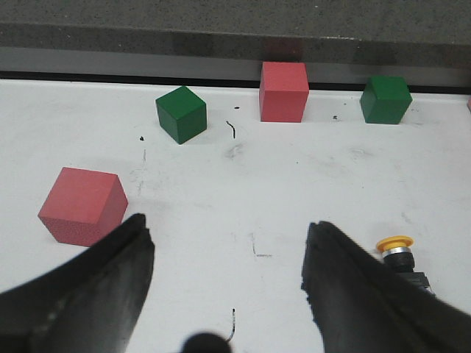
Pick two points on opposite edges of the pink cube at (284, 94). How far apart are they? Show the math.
True span ≈ 8.1 cm
Opposite edges: (284, 62), (284, 121)
Span in pixels = 121 − 62 = 59 px
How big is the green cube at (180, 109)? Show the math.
True span ≈ 6.4 cm
Opposite edges: (171, 92), (194, 135)
Span in pixels = √((194 − 171)² + (135 − 92)²) = 49 px
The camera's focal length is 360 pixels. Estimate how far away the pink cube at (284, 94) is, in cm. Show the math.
Depth = focal length × true span ÷ span in pixels = 360 × 8.1 ÷ 59 = 49.4 cm
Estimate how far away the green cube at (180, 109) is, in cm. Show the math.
Depth = focal length × true span ÷ span in pixels = 360 × 6.4 ÷ 49 = 47.0 cm
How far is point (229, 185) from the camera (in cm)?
44.7
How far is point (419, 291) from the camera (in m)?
0.075
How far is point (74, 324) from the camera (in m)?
0.070
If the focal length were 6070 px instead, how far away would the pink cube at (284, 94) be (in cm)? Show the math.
Depth = focal length × true span ÷ span in pixels = 6070 × 8.1 ÷ 59 = 833.3 cm
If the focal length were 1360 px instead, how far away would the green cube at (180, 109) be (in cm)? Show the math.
Depth = focal length × true span ÷ span in pixels = 1360 × 6.4 ÷ 49 = 177.6 cm
